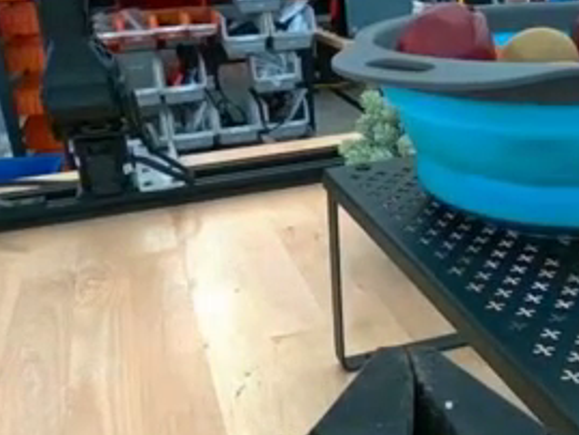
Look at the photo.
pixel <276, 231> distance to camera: 68 cm
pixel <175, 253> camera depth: 66 cm
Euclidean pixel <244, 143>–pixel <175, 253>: 181 cm
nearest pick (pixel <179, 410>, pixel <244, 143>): pixel <179, 410>
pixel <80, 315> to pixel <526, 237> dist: 38 cm
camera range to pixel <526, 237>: 30 cm
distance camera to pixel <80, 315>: 56 cm
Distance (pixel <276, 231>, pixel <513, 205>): 41 cm
